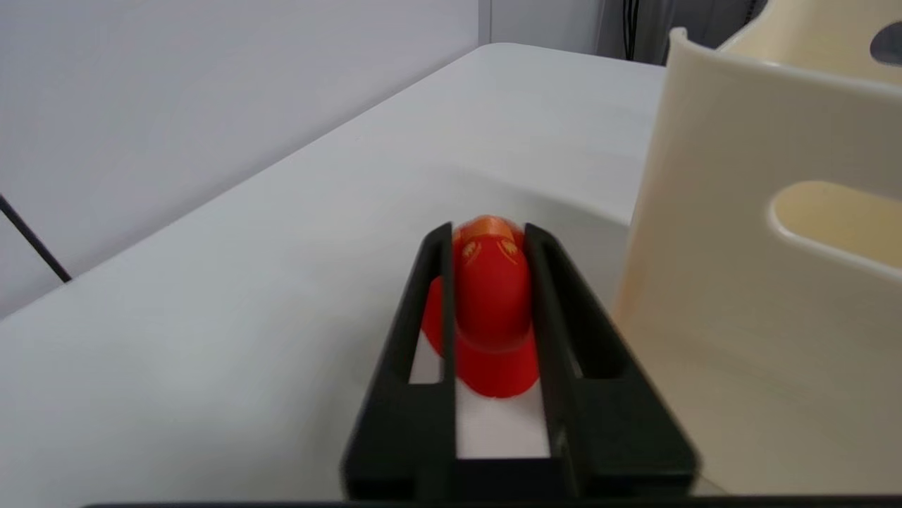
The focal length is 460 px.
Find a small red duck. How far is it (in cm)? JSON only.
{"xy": [490, 303], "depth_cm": 11.5}
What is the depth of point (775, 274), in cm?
9.3
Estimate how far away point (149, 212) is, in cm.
25.8
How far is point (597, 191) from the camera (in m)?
0.272
